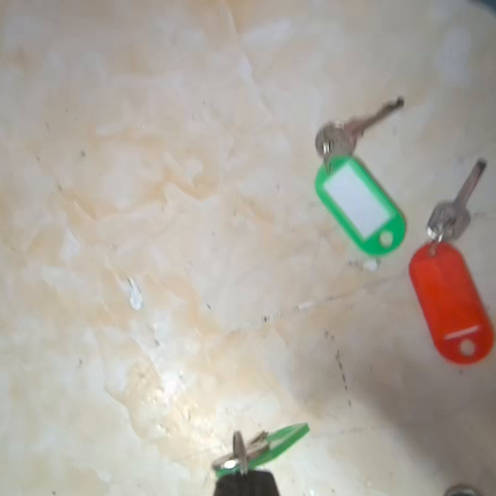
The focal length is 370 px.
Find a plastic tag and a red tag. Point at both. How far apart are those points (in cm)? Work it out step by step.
Plastic tag: at (351, 193), depth ≈ 17.3 cm
Red tag: at (455, 313), depth ≈ 15.5 cm
Gap in the image plane ≈ 6.3 cm
Depth gap = 17.3 - 15.5 = 1.8 cm
Total distance = √(gap in the image plane² + depth gap²) = √(6.3² + 1.8²) = 6.6 cm
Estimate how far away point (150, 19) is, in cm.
20.9
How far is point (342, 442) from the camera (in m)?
0.164
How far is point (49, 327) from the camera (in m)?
0.208
